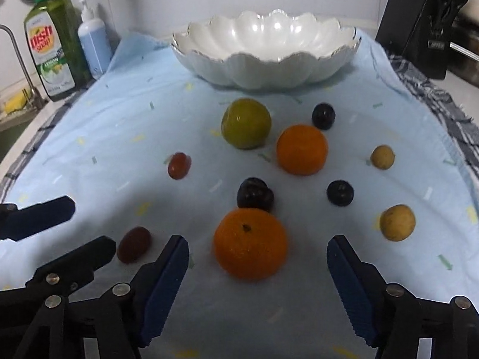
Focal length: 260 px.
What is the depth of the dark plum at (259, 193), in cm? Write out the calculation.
Actual size ≈ 2.7 cm
Endpoints: (237, 191), (274, 196)
Apparent size = sqrt((274 - 237)^2 + (196 - 191)^2) = 37 px
Depth = focal length * actual size / apparent size = 260 * 2.7 / 37 = 19.0 cm
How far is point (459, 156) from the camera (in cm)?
20.0
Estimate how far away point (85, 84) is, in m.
0.43
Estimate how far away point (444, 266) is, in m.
0.14
